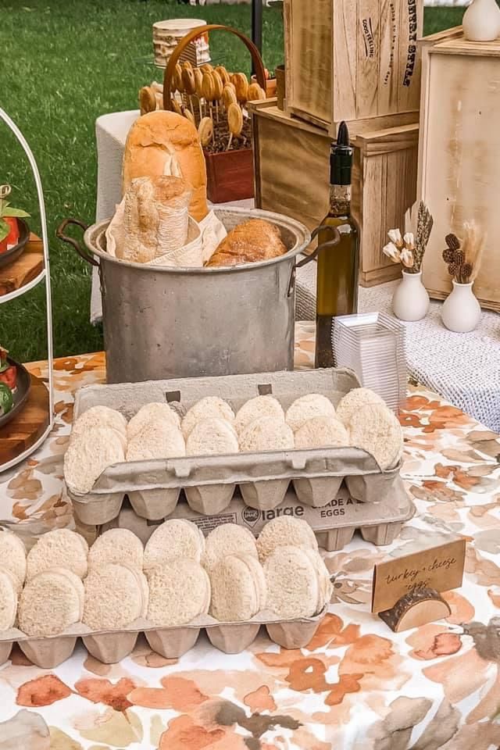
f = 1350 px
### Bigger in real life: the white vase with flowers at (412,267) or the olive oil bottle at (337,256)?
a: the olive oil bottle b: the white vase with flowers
a: the olive oil bottle

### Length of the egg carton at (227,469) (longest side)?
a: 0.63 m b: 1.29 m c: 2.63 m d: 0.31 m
d: 0.31 m

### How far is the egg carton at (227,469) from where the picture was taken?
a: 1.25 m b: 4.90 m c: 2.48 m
a: 1.25 m

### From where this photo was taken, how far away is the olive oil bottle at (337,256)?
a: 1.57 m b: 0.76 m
a: 1.57 m

